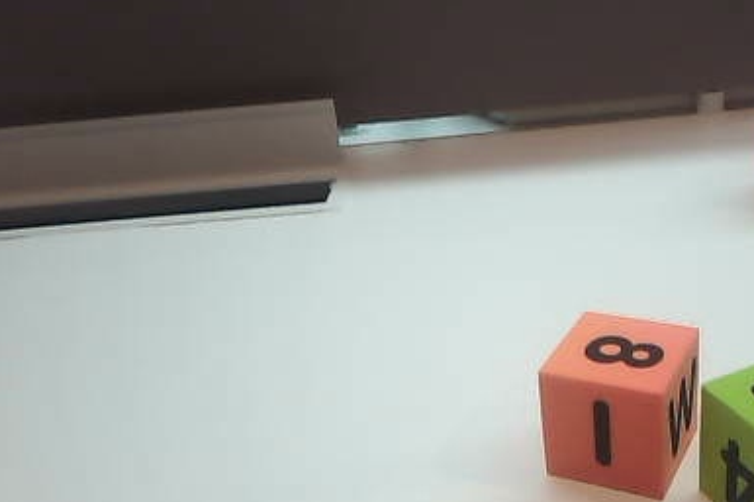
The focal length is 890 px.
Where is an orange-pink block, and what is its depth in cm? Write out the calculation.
Position in the image: (617, 385)
Edges: (605, 485), (630, 318)
Size in the image = √((630 - 605)² + (485 - 318)²) = 169 px
Actual size ≈ 6.9 cm
Depth = focal length × actual size / size in the image = 890 × 6.9 / 169 = 36.3 cm
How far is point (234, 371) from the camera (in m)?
0.46
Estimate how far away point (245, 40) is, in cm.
72.9
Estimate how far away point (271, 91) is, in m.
0.75
